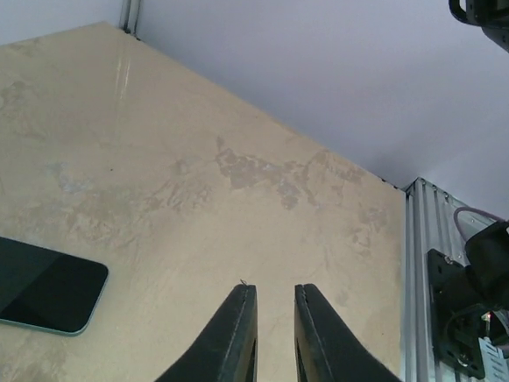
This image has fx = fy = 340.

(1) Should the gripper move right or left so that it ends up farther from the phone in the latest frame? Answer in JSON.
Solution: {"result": "right"}
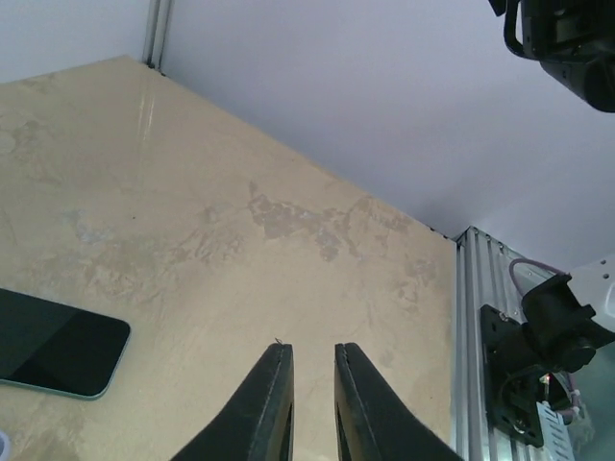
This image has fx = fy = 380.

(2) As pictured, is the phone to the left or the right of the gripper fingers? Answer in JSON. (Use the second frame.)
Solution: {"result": "left"}
